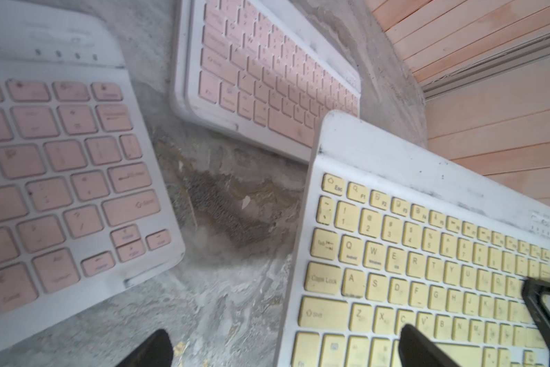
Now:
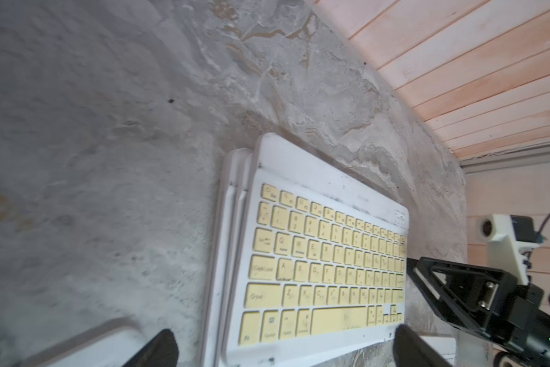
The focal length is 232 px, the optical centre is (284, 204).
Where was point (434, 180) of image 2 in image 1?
[394, 82]
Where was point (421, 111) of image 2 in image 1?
[380, 18]
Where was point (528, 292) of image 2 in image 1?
moved
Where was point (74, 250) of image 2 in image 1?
out of view
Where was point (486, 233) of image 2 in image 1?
moved
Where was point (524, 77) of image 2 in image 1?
out of view
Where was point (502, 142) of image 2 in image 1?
[455, 58]
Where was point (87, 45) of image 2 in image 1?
out of view
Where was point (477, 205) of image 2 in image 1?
[438, 127]
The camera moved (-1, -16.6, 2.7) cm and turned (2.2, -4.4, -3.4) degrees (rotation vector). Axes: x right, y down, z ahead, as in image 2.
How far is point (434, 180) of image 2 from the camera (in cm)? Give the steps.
Match in image 1: (394, 82)
Lens distortion: small, but non-square pixels can throw off triangulation
Estimated depth ≈ 45.6 cm
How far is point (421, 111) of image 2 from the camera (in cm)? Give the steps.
Match in image 1: (380, 18)
Lens distortion: small, but non-square pixels can throw off triangulation
Estimated depth ≈ 46.2 cm
